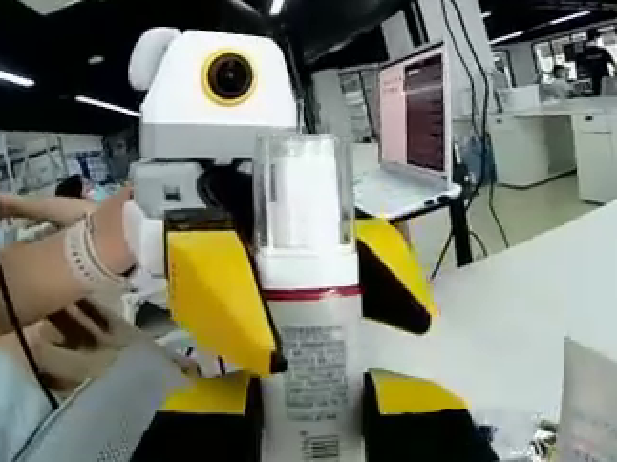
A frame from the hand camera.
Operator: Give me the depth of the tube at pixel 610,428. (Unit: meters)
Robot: It's roughly 0.098 m from the lens.
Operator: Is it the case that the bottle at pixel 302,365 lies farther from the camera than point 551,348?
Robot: No
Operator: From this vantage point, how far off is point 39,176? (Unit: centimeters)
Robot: Roughly 436.2 cm from the viewpoint.
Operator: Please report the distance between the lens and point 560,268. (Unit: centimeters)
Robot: Its depth is about 51.4 cm.
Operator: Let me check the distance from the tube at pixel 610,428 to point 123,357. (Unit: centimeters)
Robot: They're about 28.7 cm apart.
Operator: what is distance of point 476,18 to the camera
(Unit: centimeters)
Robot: I'd say 382.4 cm.
